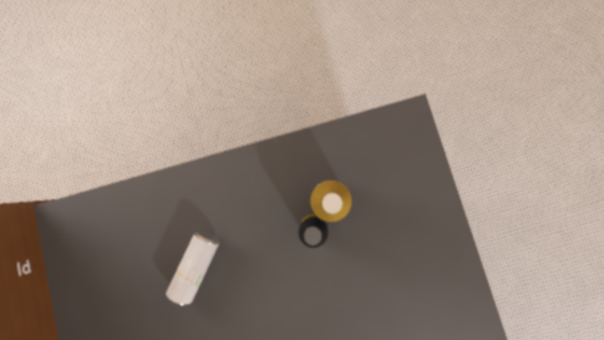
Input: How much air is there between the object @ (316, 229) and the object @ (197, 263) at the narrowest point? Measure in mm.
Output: 169
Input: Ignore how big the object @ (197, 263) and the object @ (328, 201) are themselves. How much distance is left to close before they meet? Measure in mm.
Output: 209
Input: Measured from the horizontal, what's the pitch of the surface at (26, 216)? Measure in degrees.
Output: 90
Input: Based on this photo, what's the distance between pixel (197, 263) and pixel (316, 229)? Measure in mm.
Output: 260
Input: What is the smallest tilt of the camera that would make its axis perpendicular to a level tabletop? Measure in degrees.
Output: 3
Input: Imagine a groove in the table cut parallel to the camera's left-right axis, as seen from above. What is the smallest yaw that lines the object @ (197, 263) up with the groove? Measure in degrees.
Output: 66
